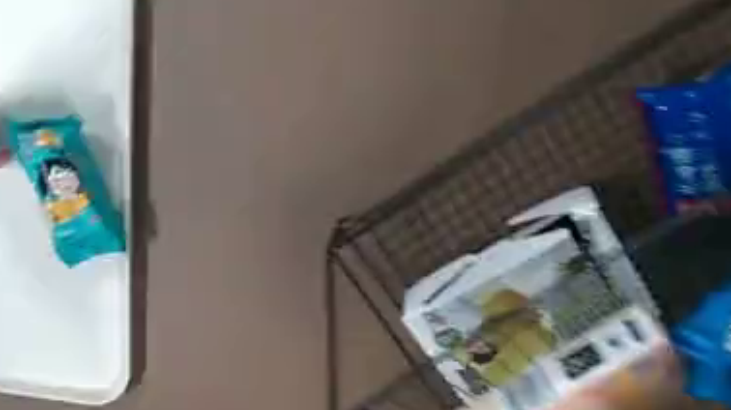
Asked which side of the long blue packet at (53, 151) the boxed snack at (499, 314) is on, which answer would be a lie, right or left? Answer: Left.
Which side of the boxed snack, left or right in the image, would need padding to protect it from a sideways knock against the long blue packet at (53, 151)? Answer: Left.
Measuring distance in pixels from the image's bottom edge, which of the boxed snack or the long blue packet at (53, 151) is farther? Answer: The long blue packet.
